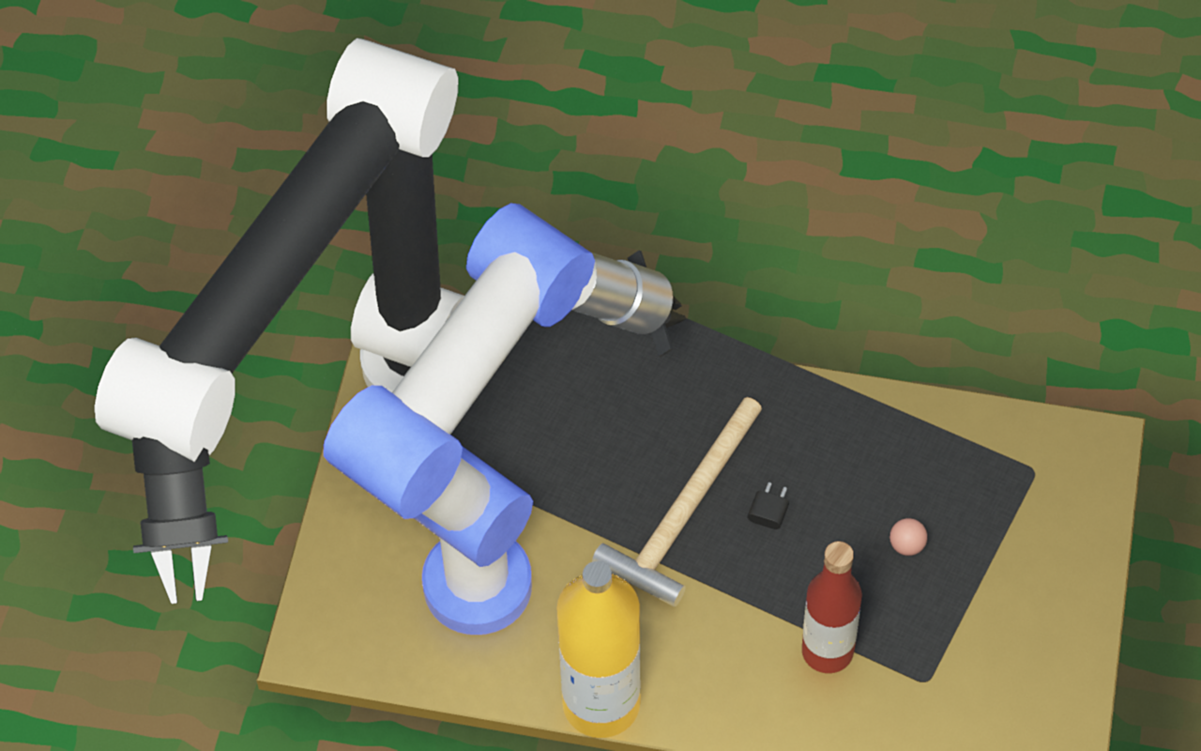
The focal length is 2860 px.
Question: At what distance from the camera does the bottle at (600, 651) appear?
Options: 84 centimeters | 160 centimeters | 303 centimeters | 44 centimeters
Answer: 303 centimeters

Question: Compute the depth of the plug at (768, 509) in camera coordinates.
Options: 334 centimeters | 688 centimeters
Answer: 334 centimeters

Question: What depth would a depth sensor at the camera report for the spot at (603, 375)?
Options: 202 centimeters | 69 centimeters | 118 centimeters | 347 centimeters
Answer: 347 centimeters

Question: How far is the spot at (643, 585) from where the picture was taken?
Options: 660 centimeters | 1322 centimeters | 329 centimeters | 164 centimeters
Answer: 329 centimeters

